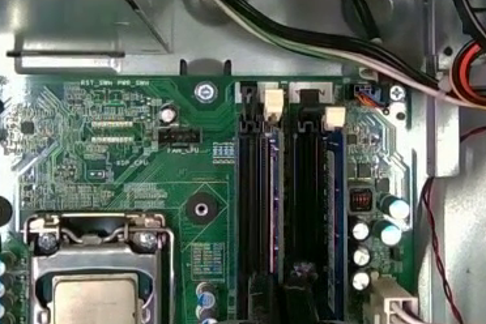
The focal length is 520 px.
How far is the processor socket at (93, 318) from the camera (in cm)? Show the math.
Actual span ≈ 3.1 cm
Edge pixels: (49, 321), (138, 316)
Span in the image = √((138 - 49)² + (321 - 316)²) = 89 px
Depth = focal length · actual span / span in the image = 520 · 3.1 / 89 = 18.1 cm
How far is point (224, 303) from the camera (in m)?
0.192
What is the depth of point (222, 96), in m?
0.194
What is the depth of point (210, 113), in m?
0.194
